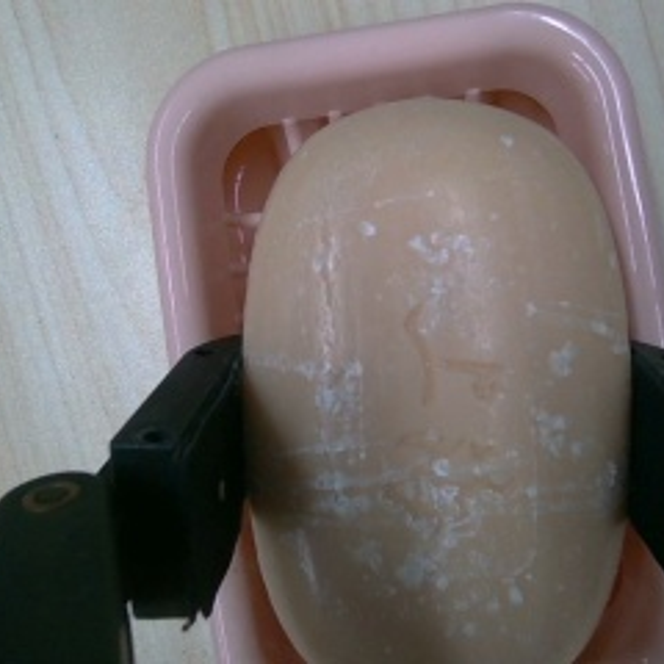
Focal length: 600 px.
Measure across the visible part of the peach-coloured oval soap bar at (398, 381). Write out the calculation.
Actual size: about 5.1 cm
Edges: (248, 385), (627, 377)
Size in pixels = sqrt((627 - 248)^2 + (385 - 377)^2) = 379 px
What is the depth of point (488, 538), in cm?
7.2
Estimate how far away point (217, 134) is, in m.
0.106
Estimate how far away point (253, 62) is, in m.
0.103
